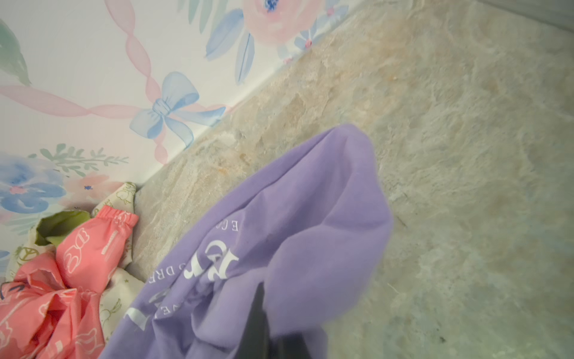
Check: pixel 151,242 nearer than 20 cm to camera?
No.
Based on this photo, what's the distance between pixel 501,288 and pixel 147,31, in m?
Somewhere around 0.477 m.
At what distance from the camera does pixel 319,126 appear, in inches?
The camera is 11.6 in from pixel 319,126.
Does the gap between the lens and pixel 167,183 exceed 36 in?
No.
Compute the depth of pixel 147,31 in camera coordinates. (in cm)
I'd estimate 29.1 cm.
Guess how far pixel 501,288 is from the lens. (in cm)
Its depth is about 16.0 cm.
